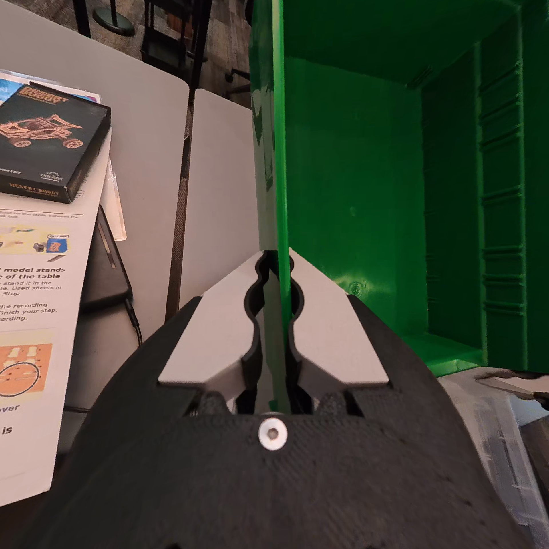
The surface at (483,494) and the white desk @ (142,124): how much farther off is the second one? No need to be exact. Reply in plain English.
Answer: My estimate is 347 mm.
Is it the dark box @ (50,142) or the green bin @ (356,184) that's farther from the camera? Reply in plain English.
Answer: The dark box is the more distant one.
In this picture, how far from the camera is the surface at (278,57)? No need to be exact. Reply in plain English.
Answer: 101 mm.
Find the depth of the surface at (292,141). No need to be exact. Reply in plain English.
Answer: Around 190 mm.
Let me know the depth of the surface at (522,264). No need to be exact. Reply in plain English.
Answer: The surface at (522,264) sits about 176 mm away.
